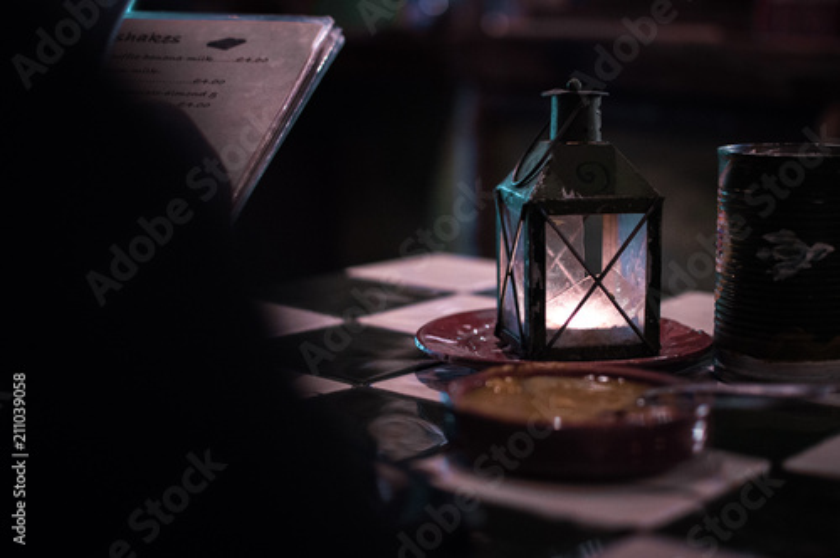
### Give me the depth of the red plate.
around 0.916m

### How far does the lantern handle lie from the point of view of this shot?
around 0.879m

### Depth estimate for the menu, please.
around 0.930m

### Is the gap between the camera and the lantern @ 578,244 smaller than 0.5m?
no

### Need depth of the spot at 239,454 from the camera.
around 0.768m

### Based on this photo, what's the distance between the menu @ 227,78 and the lantern @ 578,244?
around 0.247m

